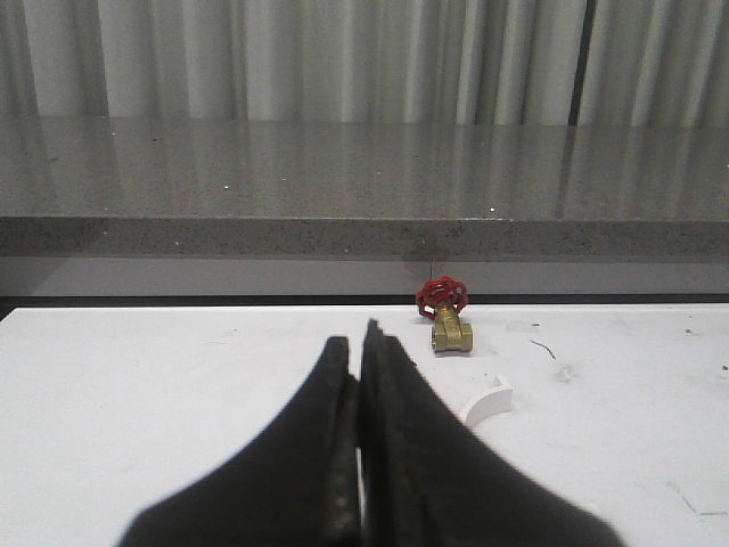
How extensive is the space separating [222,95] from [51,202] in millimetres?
656

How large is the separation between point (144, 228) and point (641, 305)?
0.518m

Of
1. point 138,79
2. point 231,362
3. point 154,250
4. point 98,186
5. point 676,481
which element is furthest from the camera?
point 138,79

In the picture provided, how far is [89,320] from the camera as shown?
0.541m

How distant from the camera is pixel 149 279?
1.872 feet

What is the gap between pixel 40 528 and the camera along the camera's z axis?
1.032ft

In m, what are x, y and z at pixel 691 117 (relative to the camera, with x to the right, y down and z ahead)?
(0.705, -0.281, 1.216)

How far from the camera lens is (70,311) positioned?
1.829ft

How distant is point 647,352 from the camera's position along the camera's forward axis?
1.669 ft

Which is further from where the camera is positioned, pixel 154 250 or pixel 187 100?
pixel 187 100

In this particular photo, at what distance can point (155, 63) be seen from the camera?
3.721 ft

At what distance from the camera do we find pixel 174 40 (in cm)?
111.5

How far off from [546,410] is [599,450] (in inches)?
1.96

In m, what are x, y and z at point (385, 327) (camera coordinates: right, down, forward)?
(0.019, 0.077, 0.540)

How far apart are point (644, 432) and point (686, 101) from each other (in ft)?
3.436

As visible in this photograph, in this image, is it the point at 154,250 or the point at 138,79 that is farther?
the point at 138,79

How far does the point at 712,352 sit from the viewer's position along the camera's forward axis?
511 millimetres

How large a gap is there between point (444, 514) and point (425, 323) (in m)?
0.498

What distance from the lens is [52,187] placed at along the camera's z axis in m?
0.631

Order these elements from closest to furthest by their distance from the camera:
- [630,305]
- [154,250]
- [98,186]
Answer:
[154,250]
[630,305]
[98,186]

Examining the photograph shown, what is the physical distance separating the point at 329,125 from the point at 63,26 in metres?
0.536

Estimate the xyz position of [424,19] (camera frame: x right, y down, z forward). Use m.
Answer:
(0.114, -0.445, 1.094)
